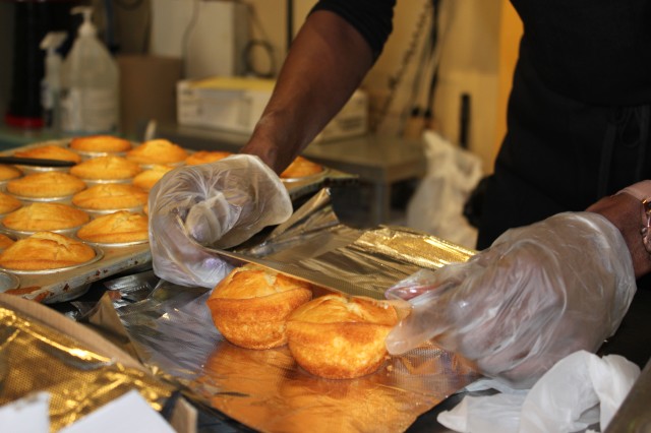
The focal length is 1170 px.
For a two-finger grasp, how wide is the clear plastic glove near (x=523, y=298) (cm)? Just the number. 11.9
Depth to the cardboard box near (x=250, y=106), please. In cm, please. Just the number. 177.9
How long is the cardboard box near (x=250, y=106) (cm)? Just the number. 29.7
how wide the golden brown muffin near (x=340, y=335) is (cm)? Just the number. 9.6
